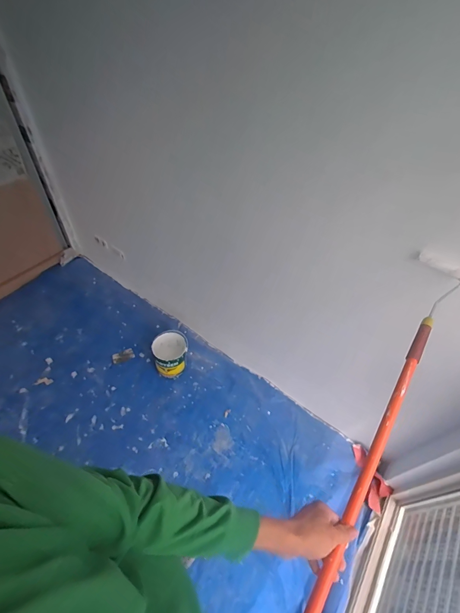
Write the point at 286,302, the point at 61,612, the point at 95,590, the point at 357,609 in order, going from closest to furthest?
the point at 61,612 < the point at 95,590 < the point at 357,609 < the point at 286,302

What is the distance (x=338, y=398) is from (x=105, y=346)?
1.255 m

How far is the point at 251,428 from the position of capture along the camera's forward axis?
1481mm

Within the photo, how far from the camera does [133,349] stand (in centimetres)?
171.4

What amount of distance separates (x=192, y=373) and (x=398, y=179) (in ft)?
4.266

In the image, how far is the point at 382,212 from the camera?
1.284 metres

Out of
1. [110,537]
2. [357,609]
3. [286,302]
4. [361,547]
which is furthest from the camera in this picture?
[286,302]

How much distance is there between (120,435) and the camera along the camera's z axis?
1412mm

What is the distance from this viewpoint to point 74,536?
224 millimetres

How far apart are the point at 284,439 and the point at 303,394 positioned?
25.0cm

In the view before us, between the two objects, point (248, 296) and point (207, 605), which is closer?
point (207, 605)

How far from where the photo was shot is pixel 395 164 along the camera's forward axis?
1191 mm

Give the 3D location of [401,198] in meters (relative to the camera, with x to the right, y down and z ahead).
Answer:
(0.681, -0.429, 1.206)

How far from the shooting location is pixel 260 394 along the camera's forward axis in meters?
1.587

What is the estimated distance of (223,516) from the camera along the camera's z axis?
40.3 cm

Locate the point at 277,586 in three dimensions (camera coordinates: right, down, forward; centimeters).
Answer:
(17.1, 100.4, 108.6)

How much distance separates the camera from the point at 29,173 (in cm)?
169.5

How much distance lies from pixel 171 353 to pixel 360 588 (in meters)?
1.225

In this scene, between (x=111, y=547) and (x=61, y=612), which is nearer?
(x=61, y=612)

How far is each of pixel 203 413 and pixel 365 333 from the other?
2.861 ft

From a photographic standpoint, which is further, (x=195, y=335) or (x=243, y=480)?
(x=195, y=335)

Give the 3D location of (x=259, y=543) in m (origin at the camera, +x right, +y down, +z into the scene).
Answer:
(0.040, 0.322, 0.412)

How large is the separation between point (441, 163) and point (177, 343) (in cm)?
135.2
